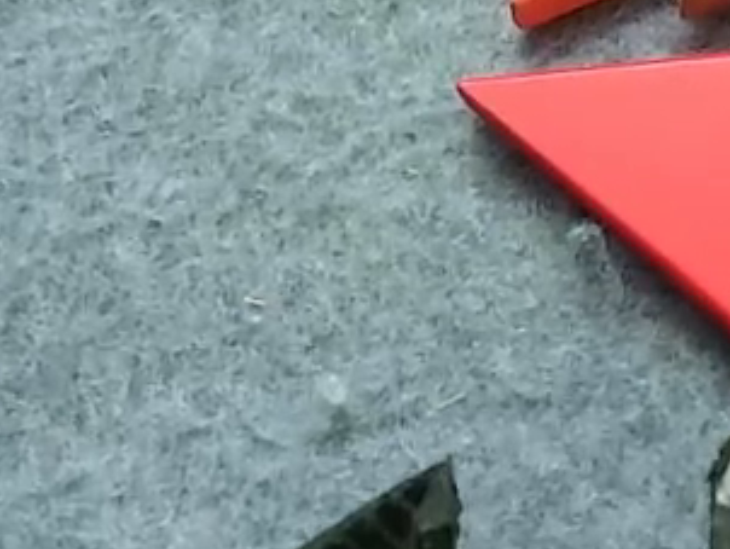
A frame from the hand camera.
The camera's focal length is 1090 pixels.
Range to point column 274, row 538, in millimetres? 164 mm.
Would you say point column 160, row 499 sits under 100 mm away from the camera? No.
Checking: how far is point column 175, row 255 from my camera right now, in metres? 0.182 m.
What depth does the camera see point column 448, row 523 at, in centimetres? 12.0 cm.
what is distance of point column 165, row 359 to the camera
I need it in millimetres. 178 mm.
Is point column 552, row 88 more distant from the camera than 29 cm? No.
